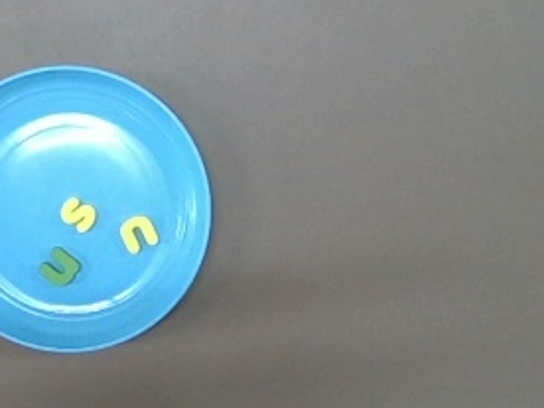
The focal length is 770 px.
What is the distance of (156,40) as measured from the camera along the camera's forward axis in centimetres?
53.1

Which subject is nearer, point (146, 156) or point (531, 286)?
point (146, 156)

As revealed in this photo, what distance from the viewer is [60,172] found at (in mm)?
524

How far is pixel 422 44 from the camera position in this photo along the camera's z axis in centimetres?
55.7

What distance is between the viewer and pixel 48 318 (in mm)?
523

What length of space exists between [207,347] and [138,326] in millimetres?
59

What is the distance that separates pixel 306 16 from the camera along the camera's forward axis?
21.41 inches

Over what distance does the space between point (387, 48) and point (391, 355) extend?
21.9cm

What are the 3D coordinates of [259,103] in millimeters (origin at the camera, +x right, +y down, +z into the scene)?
(-10, -71, 544)

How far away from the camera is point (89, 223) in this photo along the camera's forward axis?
0.53 m

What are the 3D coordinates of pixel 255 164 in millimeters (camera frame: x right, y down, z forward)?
(-13, -28, 548)

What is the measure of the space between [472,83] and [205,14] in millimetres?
192

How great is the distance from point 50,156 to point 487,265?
0.32 meters

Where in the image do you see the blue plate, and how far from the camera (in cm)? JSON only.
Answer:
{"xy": [4, 180], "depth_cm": 51.8}

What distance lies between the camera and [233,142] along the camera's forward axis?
0.54 m

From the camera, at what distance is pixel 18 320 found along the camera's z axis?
0.52 m
